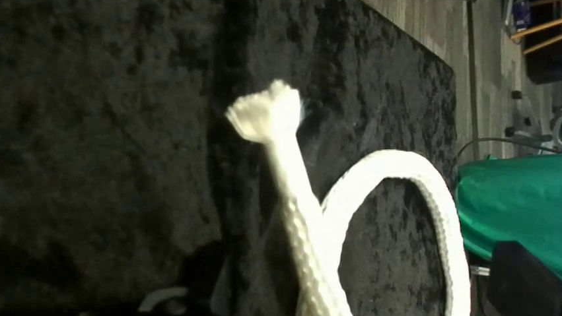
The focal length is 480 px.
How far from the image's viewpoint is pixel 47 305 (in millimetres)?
111

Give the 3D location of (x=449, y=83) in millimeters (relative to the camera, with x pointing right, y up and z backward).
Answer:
(106, 46, -311)

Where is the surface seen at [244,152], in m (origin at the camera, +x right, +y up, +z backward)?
(-0.013, 0.002, -0.165)

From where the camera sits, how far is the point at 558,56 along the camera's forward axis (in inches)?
130.61

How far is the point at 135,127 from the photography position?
5.29 inches

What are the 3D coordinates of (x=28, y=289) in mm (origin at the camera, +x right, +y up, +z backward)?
(-58, -30, -108)

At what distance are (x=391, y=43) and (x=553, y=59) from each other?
3.605 m

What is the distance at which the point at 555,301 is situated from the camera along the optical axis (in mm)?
124

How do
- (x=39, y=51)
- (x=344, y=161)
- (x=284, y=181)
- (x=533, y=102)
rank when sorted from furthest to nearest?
(x=533, y=102) > (x=344, y=161) > (x=284, y=181) > (x=39, y=51)

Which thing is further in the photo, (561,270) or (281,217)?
(561,270)

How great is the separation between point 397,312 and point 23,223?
18.7 centimetres

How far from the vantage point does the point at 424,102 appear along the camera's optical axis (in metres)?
0.278

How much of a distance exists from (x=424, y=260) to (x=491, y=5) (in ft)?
10.049

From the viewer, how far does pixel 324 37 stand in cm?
20.6

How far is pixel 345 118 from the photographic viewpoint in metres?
0.214

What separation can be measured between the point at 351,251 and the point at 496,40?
3.118 metres

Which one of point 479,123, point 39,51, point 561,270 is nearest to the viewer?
point 39,51

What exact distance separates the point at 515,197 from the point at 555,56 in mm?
2008

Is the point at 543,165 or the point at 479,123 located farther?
the point at 479,123

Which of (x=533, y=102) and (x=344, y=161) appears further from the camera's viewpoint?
(x=533, y=102)

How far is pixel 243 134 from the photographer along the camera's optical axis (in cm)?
15.9

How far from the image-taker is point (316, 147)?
19.7 centimetres

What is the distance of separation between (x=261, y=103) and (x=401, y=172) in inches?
4.12
